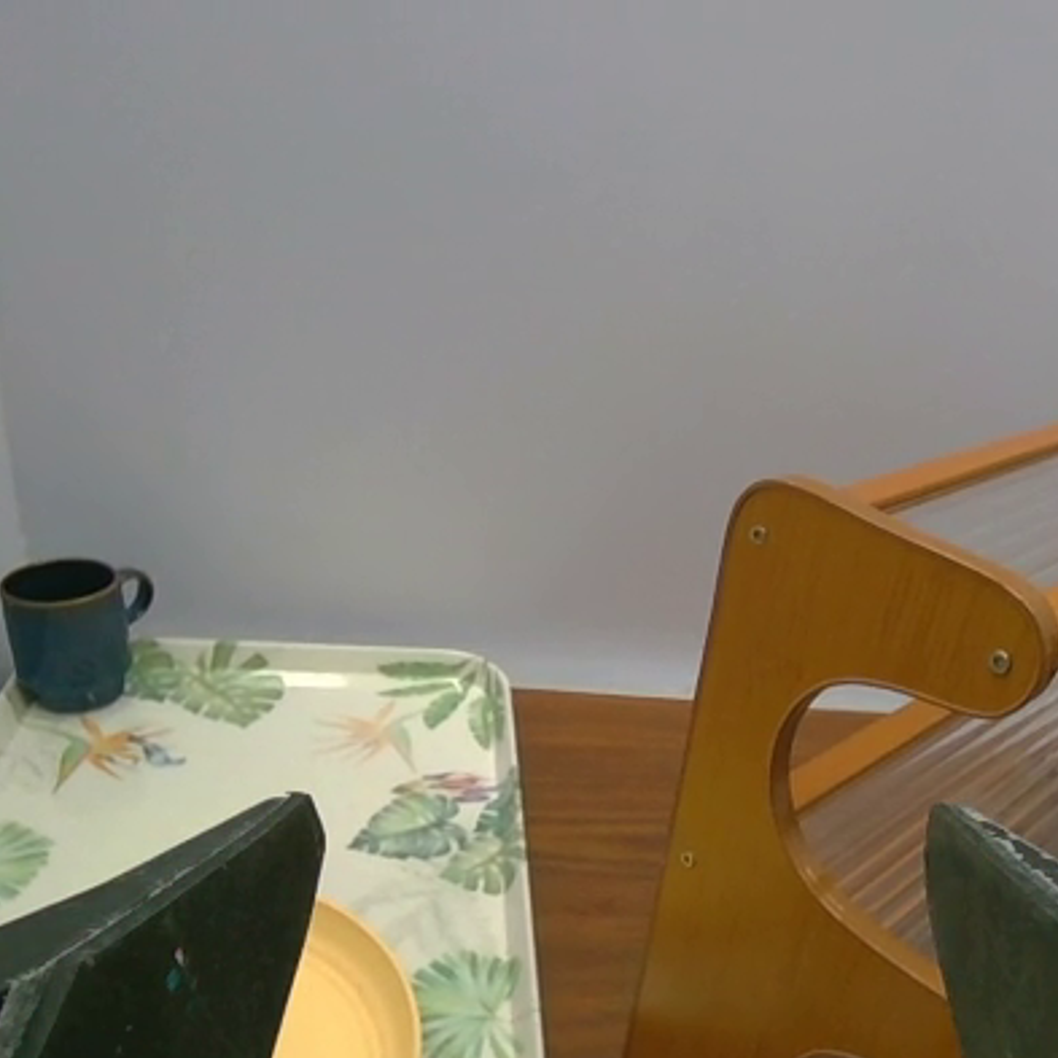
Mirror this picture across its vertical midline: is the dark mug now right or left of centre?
Right.

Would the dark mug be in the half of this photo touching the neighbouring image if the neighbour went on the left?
Yes.

